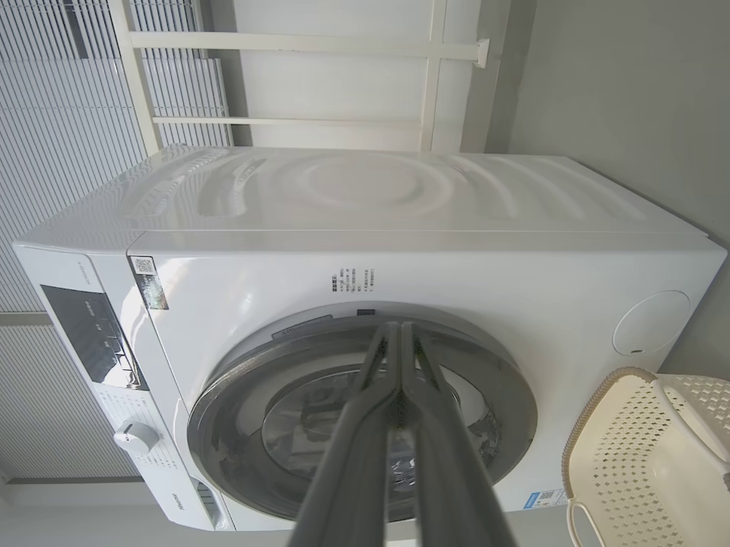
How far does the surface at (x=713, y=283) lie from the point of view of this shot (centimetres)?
I'd say 43.4 cm.

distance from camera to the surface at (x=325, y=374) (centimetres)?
The camera is 45.0 cm from the surface at (x=325, y=374).

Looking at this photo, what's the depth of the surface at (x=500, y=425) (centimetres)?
I'd say 48.3 cm.

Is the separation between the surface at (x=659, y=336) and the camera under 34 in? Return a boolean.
True

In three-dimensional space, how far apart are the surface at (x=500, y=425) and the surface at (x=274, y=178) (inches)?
It's about 18.2 in.

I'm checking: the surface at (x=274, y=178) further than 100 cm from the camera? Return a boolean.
False

